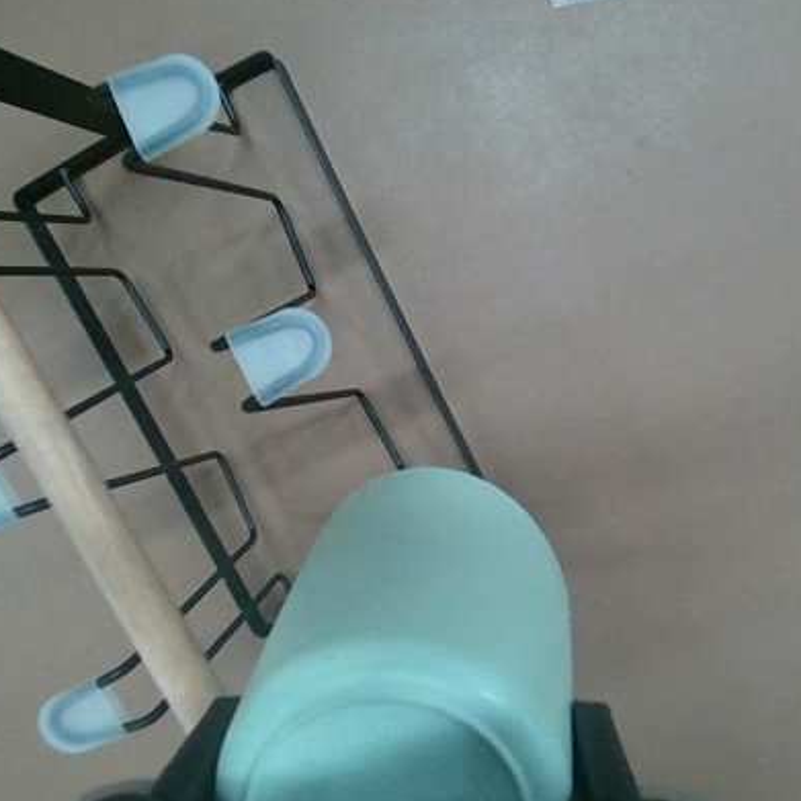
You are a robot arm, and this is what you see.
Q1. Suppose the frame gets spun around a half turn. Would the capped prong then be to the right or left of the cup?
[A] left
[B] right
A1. B

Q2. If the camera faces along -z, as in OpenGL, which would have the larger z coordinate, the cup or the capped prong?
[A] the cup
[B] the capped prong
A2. A

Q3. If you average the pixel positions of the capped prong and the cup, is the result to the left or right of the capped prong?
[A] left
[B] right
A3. B

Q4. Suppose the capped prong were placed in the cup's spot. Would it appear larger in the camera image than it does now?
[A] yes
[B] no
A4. A

